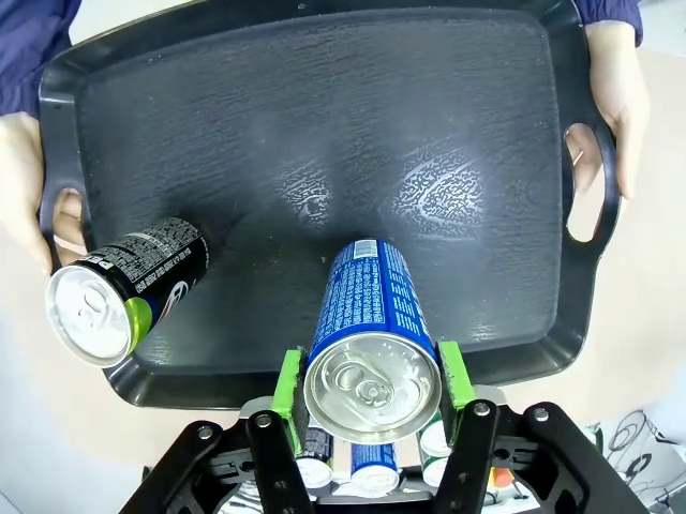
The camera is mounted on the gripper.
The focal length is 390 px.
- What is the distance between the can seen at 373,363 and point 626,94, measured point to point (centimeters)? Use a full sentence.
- The distance from the can seen at 373,363 to point 626,94 is 23.0cm.
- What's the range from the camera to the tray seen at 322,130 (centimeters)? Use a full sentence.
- Relative to the camera, the tray seen at 322,130 sits at a depth of 24.1cm.
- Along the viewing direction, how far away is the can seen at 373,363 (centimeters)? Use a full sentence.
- From where the picture was taken, the can seen at 373,363 is about 13.2cm away.
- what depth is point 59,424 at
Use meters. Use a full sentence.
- From the lens, point 59,424 is about 0.555m away.
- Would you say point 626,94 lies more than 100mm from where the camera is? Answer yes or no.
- Yes.
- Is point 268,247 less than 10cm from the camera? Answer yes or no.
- No.
